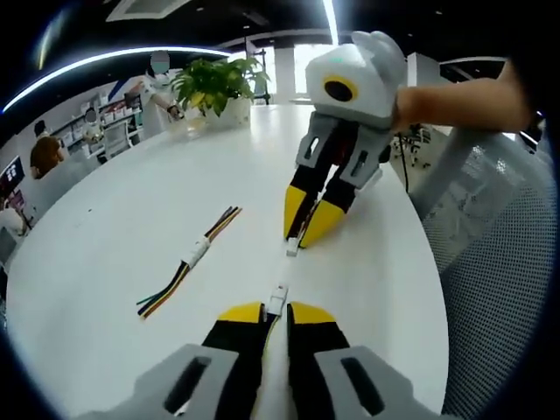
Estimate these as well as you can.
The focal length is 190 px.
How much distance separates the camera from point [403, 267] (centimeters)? 14.2 centimeters or so.
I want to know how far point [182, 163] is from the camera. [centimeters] Depth: 37.8 centimeters.
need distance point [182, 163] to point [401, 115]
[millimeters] That's roughly 426 millimeters.
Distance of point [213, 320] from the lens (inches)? 4.5 inches from the camera.
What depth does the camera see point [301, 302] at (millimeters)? Depth: 126 millimeters.
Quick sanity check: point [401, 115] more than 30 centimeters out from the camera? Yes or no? no
